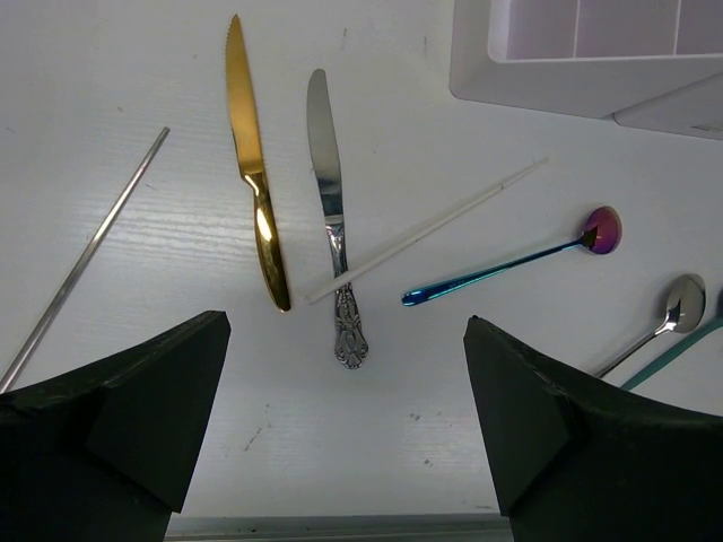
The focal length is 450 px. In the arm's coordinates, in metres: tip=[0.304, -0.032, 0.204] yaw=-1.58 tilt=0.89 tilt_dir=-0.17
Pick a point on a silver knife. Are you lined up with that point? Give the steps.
Silver knife: at (353, 349)
Going straight down, the gripper lands at: (306, 295)
Gap right in the picture ≈ 0.036 m
Gap up in the picture ≈ -0.043 m
Picture right, in the arm's axes = (cos(yaw), sin(yaw)) = (cos(-1.58), sin(-1.58)) = (-0.009, -1.000)
Picture up, in the arm's axes = (-sin(yaw), cos(yaw)) = (1.000, -0.009)
Move = gap right · picture right + gap up · picture up = 0.036 · (-0.009, -1.000) + (-0.043) · (1.000, -0.009) = (-0.043, -0.036) m
Target = tip + move = (0.304, -0.032) + (-0.043, -0.036) = (0.261, -0.068) m
Distance to move = √((-0.043)² + (-0.036)²) = 0.056 m
Lined up (within 0.02 m)? 0.056 ≥ 0.02, so no
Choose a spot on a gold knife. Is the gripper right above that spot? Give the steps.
Gold knife: at (242, 106)
Going straight down, the gripper lands at: (306, 295)
Gap right in the picture ≈ -0.047 m
Gap up in the picture ≈ 0.139 m
Picture right, in the arm's axes = (cos(yaw), sin(yaw)) = (cos(-1.58), sin(-1.58)) = (-0.009, -1.000)
Picture up, in the arm's axes = (-sin(yaw), cos(yaw)) = (1.000, -0.009)
Move = gap right · picture right + gap up · picture up = -0.047 · (-0.009, -1.000) + 0.139 · (1.000, -0.009) = (0.139, 0.046) m
Target = tip + move = (0.304, -0.032) + (0.139, 0.046) = (0.443, 0.014) m
Distance to move = √(0.139² + 0.046²) = 0.146 m
Lined up (within 0.02 m)? 0.146 ≥ 0.02, so no
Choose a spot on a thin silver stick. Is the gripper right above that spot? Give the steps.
Thin silver stick: at (20, 360)
Going straight down, the gripper lands at: (306, 295)
Gap right in the picture ≈ -0.198 m
Gap up in the picture ≈ -0.045 m
Picture right, in the arm's axes = (cos(yaw), sin(yaw)) = (cos(-1.58), sin(-1.58)) = (-0.009, -1.000)
Picture up, in the arm's axes = (-sin(yaw), cos(yaw)) = (1.000, -0.009)
Move = gap right · picture right + gap up · picture up = -0.198 · (-0.009, -1.000) + (-0.045) · (1.000, -0.009) = (-0.043, 0.198) m
Target = tip + move = (0.304, -0.032) + (-0.043, 0.198) = (0.261, 0.166) m
Distance to move = √((-0.043)² + 0.198²) = 0.203 m
Lined up (within 0.02 m)? 0.203 ≥ 0.02, so no
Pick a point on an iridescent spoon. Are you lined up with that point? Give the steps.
Iridescent spoon: at (601, 234)
Going straight down, the gripper lands at: (306, 295)
Gap right in the picture ≈ 0.246 m
Gap up in the picture ≈ 0.050 m
Picture right, in the arm's axes = (cos(yaw), sin(yaw)) = (cos(-1.58), sin(-1.58)) = (-0.009, -1.000)
Picture up, in the arm's axes = (-sin(yaw), cos(yaw)) = (1.000, -0.009)
Move = gap right · picture right + gap up · picture up = 0.246 · (-0.009, -1.000) + 0.050 · (1.000, -0.009) = (0.048, -0.246) m
Target = tip + move = (0.304, -0.032) + (0.048, -0.246) = (0.352, -0.278) m
Distance to move = √(0.048² + (-0.246)²) = 0.251 m
Lined up (within 0.02 m)? 0.251 ≥ 0.02, so no
